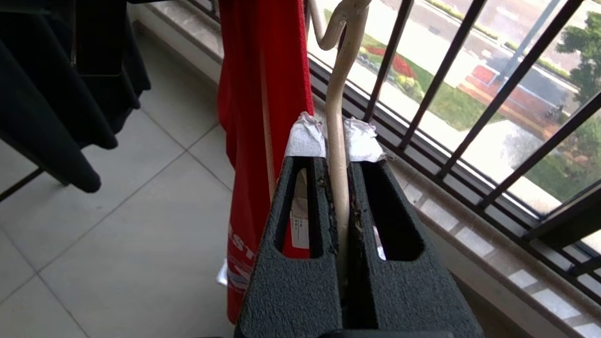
Along the camera's viewing axis, the spot at (85, 207) is one hundred thirty-one centimetres out.
The distance from the camera to the spot at (468, 114) comes out to ninety-five centimetres.
The spot at (160, 203) sits one hundred thirty-one centimetres from the camera.
In this photo, of the spot at (31, 218) and the spot at (556, 1), the more distant one is the spot at (31, 218).
